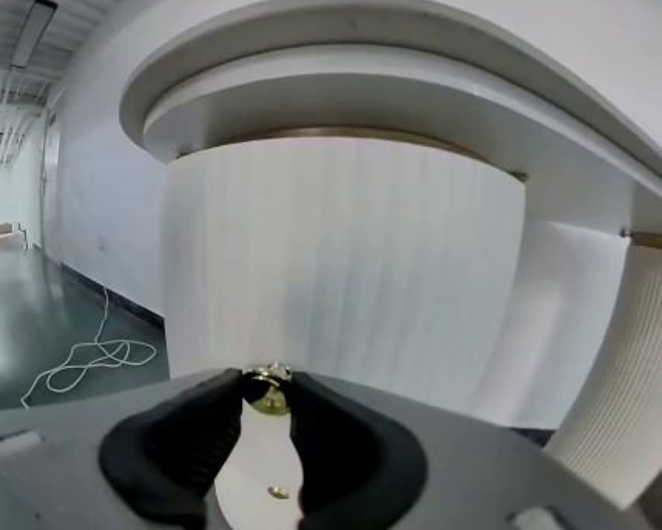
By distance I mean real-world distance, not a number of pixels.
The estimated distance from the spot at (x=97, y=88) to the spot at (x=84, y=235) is 117 centimeters.
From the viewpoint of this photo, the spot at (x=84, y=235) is 113 centimeters away.
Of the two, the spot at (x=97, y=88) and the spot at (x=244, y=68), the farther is the spot at (x=97, y=88).
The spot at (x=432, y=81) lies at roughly 9 centimeters from the camera.
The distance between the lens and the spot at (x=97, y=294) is 115 centimeters.
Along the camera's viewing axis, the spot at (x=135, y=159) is 87 centimeters out.
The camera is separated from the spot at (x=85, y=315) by 92 centimeters.
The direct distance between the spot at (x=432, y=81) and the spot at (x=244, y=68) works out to 9 centimeters.
